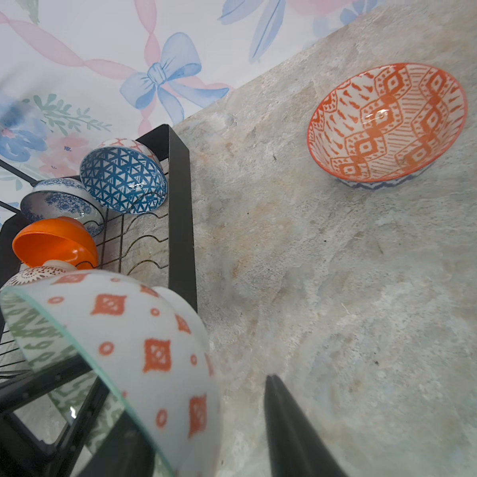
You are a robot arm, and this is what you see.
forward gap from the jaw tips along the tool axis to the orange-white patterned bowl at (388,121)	227 mm
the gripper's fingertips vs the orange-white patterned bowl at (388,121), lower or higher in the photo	Lower
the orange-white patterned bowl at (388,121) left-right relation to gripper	Right
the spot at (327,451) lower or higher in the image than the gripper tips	Lower
